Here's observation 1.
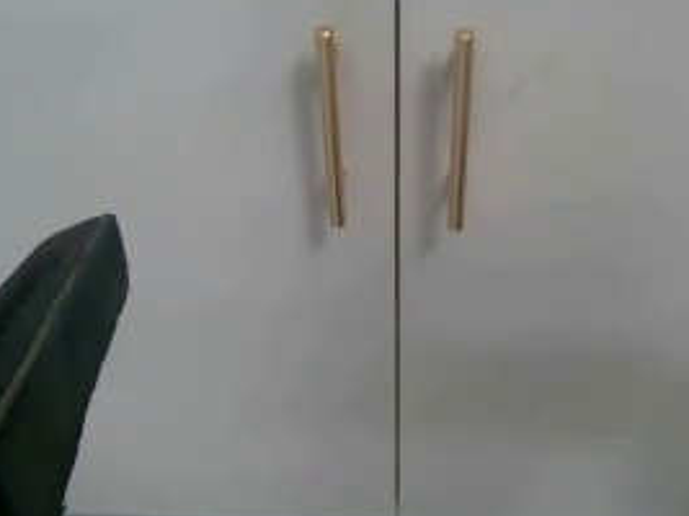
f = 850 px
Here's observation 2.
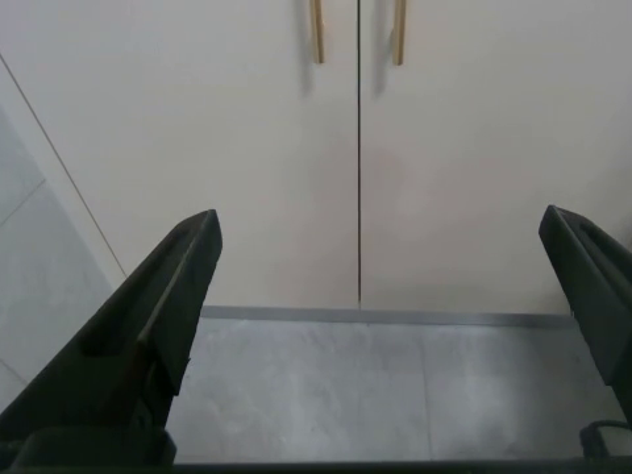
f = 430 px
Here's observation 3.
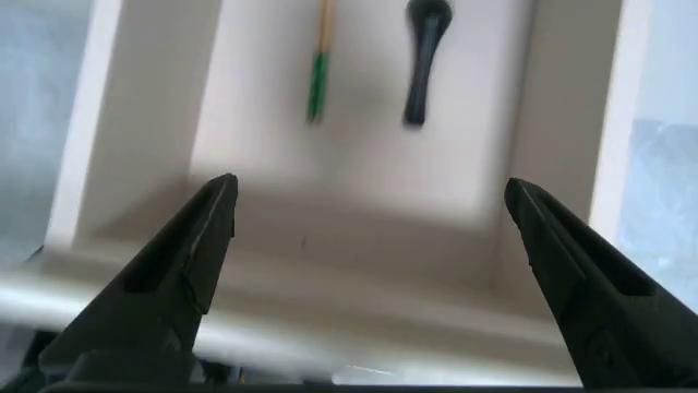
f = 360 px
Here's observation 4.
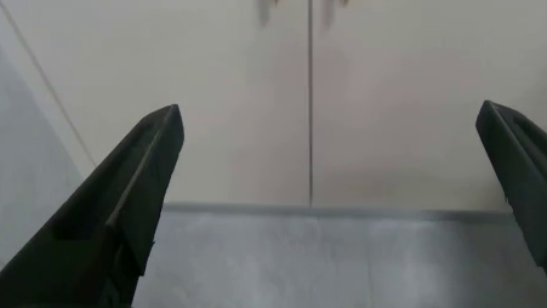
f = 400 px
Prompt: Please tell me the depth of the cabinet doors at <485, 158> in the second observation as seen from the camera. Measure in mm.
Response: 500

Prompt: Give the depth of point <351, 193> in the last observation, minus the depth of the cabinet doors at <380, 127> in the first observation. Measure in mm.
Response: 205

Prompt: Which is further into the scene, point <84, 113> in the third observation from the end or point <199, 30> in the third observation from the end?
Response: point <84, 113> in the third observation from the end

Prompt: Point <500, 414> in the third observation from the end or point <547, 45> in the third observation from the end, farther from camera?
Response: point <500, 414> in the third observation from the end

